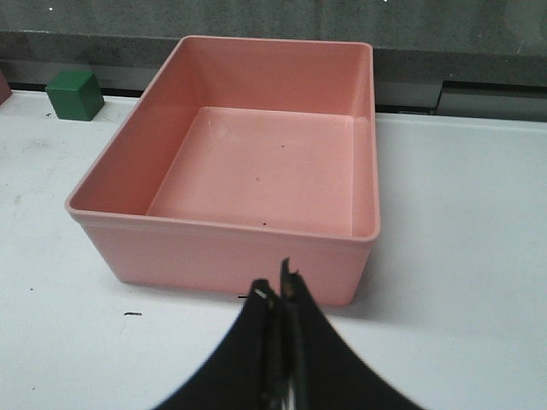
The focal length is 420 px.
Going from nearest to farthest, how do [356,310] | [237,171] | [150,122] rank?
[356,310]
[150,122]
[237,171]

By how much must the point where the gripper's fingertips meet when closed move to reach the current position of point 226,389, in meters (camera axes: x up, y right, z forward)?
(0.001, -0.010, -0.050)

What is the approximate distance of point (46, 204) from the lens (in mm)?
471

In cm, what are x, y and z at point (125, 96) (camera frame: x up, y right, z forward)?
(14.9, -22.1, 64.4)

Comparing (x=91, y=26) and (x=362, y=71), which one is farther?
(x=91, y=26)

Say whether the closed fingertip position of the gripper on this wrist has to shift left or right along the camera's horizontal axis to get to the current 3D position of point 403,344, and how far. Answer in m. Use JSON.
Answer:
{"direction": "right", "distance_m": 0.106}

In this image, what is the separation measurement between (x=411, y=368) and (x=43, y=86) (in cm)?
63.9

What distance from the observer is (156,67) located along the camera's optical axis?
0.603 meters

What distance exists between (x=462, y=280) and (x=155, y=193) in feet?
1.074

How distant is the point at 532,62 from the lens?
1.661 ft

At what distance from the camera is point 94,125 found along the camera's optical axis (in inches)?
22.59

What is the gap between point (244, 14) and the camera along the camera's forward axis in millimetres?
607

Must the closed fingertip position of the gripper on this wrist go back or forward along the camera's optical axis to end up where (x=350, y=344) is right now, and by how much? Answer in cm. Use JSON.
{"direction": "forward", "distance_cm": 23.2}

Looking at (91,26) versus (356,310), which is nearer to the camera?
(356,310)

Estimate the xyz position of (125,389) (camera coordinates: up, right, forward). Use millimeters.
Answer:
(-150, -112, 328)

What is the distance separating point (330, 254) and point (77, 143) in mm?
393

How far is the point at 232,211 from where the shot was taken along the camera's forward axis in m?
0.455

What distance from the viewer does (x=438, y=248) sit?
417mm

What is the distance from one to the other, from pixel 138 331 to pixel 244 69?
35.0 centimetres

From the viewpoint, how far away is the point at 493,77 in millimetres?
527

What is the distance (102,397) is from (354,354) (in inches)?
12.23

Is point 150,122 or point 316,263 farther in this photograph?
point 150,122

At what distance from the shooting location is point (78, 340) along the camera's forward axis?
356mm

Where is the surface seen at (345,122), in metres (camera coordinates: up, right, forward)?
(0.098, 0.101, 0.567)

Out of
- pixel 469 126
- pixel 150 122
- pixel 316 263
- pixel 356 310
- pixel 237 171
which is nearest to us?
pixel 316 263

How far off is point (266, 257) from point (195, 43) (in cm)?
33.3

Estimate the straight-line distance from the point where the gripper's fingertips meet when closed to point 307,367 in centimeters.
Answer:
4.4
